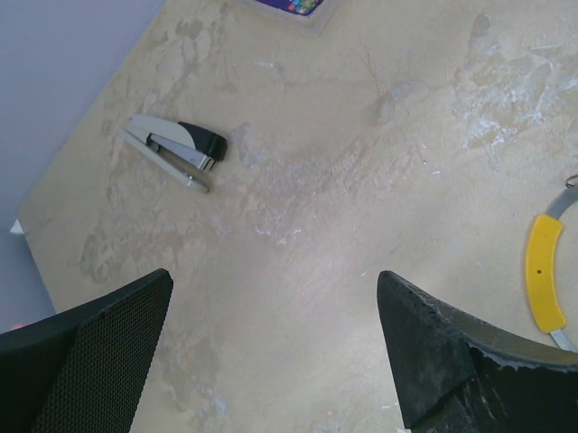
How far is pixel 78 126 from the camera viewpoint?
0.520 metres

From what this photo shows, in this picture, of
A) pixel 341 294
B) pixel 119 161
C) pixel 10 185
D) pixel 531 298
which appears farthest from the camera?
pixel 10 185

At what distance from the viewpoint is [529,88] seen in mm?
268

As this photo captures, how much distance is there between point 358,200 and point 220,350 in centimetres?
20.2

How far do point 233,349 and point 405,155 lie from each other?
24.5cm

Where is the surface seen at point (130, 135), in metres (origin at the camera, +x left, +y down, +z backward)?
(0.194, -0.100, -0.416)

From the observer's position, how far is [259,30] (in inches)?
15.52

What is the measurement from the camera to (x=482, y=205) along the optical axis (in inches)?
10.65

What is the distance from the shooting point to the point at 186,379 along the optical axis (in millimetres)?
366

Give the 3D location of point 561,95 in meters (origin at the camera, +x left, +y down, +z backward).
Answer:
(-0.199, -0.093, -0.259)

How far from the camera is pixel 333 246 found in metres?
0.318

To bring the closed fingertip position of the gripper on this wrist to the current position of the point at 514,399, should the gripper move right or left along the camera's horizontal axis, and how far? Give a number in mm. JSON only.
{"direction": "right", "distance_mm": 47}

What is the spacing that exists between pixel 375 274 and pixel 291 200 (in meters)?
0.107

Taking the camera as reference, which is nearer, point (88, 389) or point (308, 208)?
point (88, 389)

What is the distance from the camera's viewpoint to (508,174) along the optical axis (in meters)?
0.266

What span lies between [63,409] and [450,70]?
0.332m

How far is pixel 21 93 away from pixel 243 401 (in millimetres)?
476

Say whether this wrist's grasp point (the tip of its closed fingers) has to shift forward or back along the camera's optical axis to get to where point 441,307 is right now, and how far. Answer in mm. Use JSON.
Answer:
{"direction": "back", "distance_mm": 40}

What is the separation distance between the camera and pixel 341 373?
11.74 inches

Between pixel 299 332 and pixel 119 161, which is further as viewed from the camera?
pixel 119 161

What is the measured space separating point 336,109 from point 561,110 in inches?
7.01

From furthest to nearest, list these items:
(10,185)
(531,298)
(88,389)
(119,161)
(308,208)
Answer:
(10,185) → (119,161) → (308,208) → (531,298) → (88,389)

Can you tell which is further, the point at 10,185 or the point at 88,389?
the point at 10,185

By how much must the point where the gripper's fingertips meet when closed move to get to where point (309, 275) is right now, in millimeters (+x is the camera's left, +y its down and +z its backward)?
(-23, 27, -176)

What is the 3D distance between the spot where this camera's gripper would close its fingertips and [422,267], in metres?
0.176

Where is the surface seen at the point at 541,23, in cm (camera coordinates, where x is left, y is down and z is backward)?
(-19.3, -15.4, -27.1)

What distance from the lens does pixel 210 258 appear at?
1.231 feet
